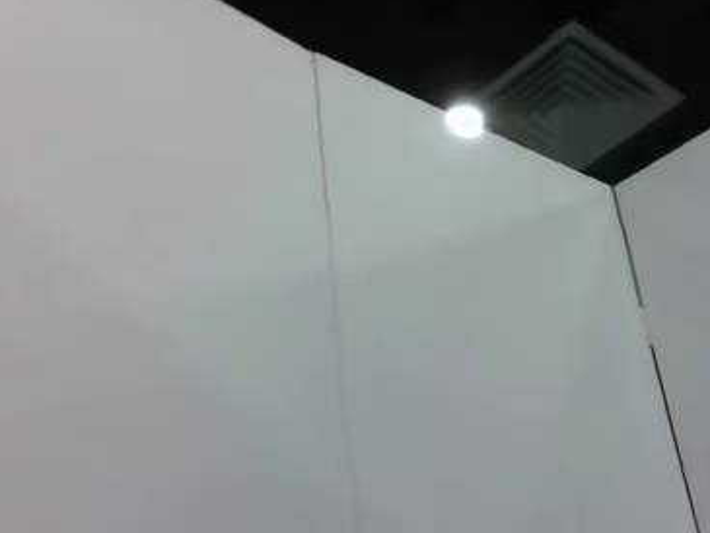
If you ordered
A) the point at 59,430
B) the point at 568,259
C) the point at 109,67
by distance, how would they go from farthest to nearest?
the point at 568,259 > the point at 109,67 > the point at 59,430

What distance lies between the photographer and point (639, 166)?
3.389 m

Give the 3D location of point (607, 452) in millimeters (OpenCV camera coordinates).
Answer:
(220, 162, 1015)

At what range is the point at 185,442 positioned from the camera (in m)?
0.736

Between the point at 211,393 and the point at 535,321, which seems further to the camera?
the point at 535,321

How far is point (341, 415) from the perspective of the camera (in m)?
0.835

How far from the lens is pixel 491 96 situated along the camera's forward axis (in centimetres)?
311.6

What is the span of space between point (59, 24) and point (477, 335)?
0.403 metres

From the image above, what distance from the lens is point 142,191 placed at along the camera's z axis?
2.702 ft

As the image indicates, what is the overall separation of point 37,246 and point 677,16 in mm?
2489

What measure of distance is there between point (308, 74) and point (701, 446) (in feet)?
1.598

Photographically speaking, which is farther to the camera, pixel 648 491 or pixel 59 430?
pixel 648 491

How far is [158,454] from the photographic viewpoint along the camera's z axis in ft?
2.360

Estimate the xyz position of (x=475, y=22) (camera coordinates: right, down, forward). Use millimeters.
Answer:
(294, -593, 2905)

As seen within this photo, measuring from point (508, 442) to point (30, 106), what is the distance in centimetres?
43.8

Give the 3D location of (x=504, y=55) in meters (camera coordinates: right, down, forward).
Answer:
(0.377, -0.532, 2.998)

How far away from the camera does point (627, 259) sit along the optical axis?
1204mm

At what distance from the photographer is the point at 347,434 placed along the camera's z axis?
2.715ft

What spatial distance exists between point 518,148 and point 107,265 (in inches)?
21.39

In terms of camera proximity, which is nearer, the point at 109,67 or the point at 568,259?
the point at 109,67

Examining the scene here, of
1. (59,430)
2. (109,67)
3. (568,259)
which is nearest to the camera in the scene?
(59,430)

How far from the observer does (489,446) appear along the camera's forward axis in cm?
92.0

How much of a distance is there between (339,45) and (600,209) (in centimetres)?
179.2
